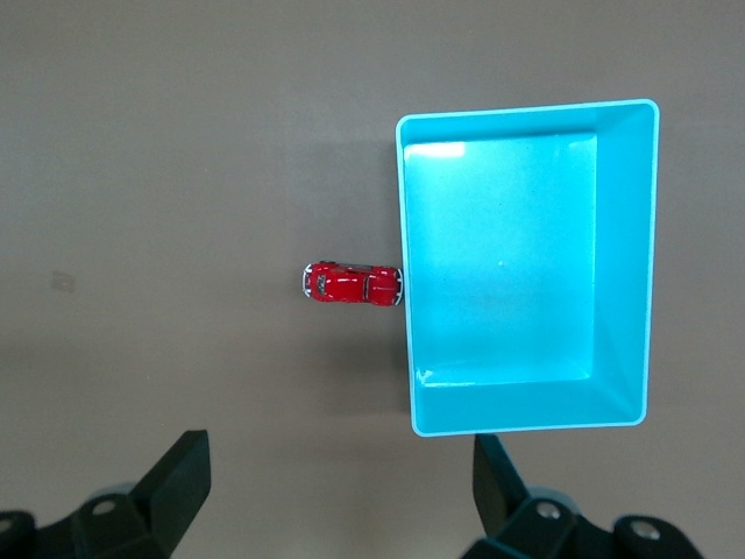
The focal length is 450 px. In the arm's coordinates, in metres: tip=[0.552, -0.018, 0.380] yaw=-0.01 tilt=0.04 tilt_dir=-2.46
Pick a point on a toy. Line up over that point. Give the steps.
Toy: pixel (350, 283)
Spot straight below the gripper: (372, 290)
Error right in the image ~ -0.024 m
Error up in the image ~ 0.009 m
Image right, in the arm's axes = (cos(yaw), sin(yaw)) = (cos(-0.01), sin(-0.01)) = (1.000, -0.010)
Image up, in the arm's axes = (-sin(yaw), cos(yaw)) = (0.010, 1.000)
Move = error right * image right + error up * image up = -0.024 * (1.000, -0.010) + 0.009 * (0.010, 1.000) = (-0.024, 0.009) m
New position = tip + move = (0.552, -0.018) + (-0.024, 0.009) = (0.528, -0.009) m
Distance to move = sqrt((-0.024)**2 + 0.009**2) = 0.026 m
Lined up before the move (within 0.02 m)? 0.026 >= 0.02, so no
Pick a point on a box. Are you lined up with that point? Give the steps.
Box: pixel (623, 268)
Spot straight below the gripper: (372, 290)
Error right in the image ~ 0.267 m
Error up in the image ~ 0.025 m
Image right, in the arm's axes = (cos(yaw), sin(yaw)) = (cos(-0.01), sin(-0.01)) = (1.000, -0.010)
Image up, in the arm's axes = (-sin(yaw), cos(yaw)) = (0.010, 1.000)
Move = error right * image right + error up * image up = 0.267 * (1.000, -0.010) + 0.025 * (0.010, 1.000) = (0.267, 0.022) m
New position = tip + move = (0.552, -0.018) + (0.267, 0.022) = (0.819, 0.004) m
Distance to move = sqrt(0.267**2 + 0.022**2) = 0.268 m
Lined up (within 0.02 m)? 0.268 >= 0.02, so no
